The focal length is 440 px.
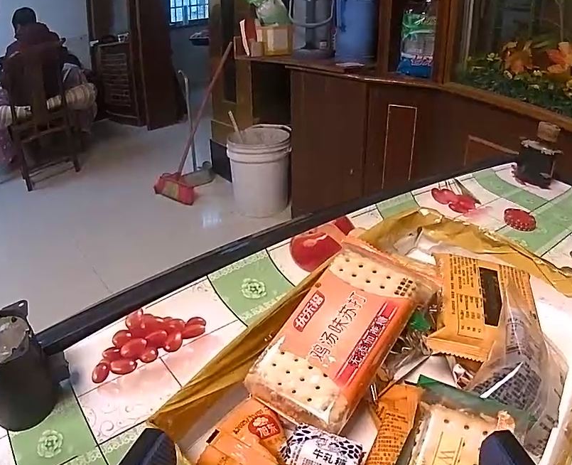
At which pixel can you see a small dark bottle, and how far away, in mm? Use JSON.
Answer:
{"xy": [538, 156], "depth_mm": 546}

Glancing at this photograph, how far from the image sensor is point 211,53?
228.5cm

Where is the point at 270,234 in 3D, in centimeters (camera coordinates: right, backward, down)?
(-1.5, -41.4, 0.2)

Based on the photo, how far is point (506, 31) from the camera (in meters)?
1.204

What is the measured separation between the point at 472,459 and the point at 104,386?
9.14 inches

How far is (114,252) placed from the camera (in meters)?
1.899

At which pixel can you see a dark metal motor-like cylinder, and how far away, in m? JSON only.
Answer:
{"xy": [5, 373], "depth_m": 0.210}

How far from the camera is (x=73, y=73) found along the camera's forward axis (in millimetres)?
2857

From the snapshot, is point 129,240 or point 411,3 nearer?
point 411,3

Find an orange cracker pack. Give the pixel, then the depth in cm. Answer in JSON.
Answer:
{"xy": [339, 341], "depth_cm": 22.4}

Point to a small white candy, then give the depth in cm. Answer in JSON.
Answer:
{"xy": [321, 455], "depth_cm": 17.8}

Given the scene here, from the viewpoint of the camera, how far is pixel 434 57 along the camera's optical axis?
4.486 ft

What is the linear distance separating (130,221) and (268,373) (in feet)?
6.803

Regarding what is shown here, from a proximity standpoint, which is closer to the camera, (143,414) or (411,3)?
(143,414)

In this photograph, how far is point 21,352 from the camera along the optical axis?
8.54 inches

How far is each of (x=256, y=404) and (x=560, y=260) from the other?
0.344 m

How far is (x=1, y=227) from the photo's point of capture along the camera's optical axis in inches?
89.04

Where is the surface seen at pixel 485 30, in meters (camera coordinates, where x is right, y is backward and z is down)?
(0.641, -1.263, -0.714)

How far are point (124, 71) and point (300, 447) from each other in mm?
4097

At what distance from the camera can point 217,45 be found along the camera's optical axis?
7.238 ft

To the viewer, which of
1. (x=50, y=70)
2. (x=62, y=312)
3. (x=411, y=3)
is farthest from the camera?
(x=50, y=70)
